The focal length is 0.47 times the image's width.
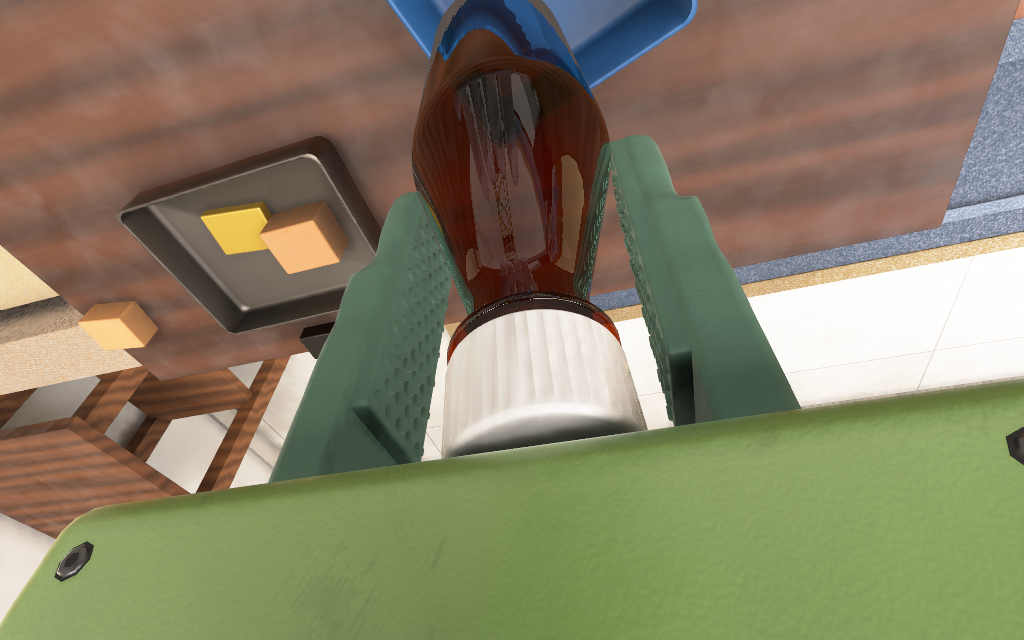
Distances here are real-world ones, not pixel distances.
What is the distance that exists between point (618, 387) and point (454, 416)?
20 millimetres

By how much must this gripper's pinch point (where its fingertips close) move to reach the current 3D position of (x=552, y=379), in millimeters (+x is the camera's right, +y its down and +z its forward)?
(1, 45, -86)

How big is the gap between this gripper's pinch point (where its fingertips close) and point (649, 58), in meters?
0.25

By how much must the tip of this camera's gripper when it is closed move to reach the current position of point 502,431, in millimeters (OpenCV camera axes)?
(-5, 51, -87)

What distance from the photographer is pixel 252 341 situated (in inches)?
20.86

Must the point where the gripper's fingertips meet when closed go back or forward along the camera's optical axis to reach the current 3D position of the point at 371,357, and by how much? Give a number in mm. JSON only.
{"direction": "back", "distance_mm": 53}

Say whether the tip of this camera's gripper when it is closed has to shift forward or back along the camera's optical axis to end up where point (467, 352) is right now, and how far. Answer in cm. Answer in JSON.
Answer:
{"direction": "back", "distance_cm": 7.7}

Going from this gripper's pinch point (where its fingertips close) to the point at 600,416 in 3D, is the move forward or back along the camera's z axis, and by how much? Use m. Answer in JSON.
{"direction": "back", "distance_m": 0.087}

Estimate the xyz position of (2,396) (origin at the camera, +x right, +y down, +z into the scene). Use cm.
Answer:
(-120.3, 18.1, 117.6)

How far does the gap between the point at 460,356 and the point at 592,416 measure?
0.77 inches

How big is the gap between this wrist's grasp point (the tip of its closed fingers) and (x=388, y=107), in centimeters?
26.3

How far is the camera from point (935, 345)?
63.45 inches

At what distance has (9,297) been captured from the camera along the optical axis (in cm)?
80.6

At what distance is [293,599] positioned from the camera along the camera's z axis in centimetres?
4.6

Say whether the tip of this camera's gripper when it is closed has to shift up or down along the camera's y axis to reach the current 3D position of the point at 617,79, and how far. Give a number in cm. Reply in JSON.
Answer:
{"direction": "up", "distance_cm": 12.7}

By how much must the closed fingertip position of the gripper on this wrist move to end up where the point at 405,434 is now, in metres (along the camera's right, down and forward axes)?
(-0.023, 0.060, -0.049)

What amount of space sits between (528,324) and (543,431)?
0.045 feet

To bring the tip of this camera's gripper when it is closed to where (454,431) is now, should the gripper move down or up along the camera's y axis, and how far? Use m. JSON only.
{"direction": "down", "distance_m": 0.052}

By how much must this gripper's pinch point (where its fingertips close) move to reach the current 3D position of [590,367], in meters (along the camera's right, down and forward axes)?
(0.005, 0.044, -0.083)

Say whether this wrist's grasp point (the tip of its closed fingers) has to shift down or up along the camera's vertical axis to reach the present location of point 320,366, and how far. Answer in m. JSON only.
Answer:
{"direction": "down", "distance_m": 0.047}
